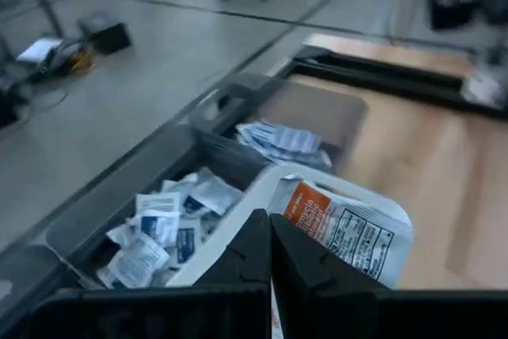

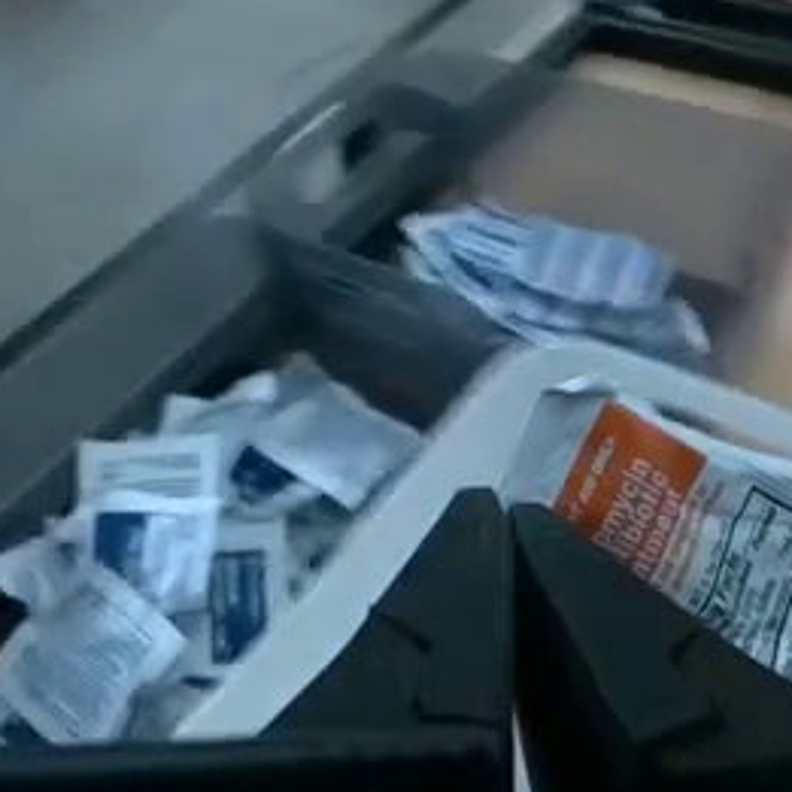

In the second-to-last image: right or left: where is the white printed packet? Left
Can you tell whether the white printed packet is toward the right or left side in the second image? Left
